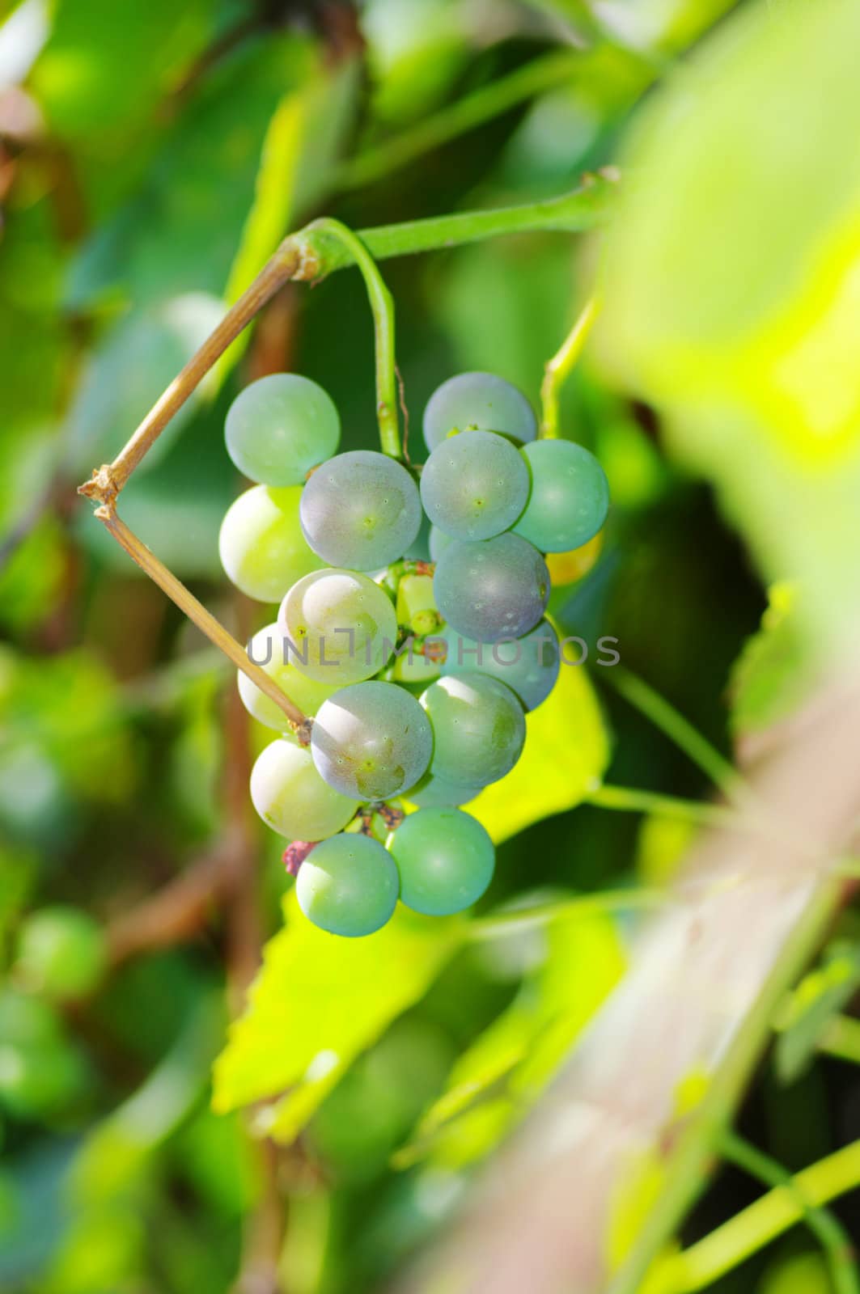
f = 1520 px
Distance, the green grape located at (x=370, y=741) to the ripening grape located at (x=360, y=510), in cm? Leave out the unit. 2.9
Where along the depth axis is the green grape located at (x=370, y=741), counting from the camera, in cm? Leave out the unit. 18.7
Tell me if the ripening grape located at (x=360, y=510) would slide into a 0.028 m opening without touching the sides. yep
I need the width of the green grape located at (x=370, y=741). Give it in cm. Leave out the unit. 1.5
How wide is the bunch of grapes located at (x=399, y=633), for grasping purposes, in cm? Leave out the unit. 4.4
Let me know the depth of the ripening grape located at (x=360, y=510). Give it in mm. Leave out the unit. 191
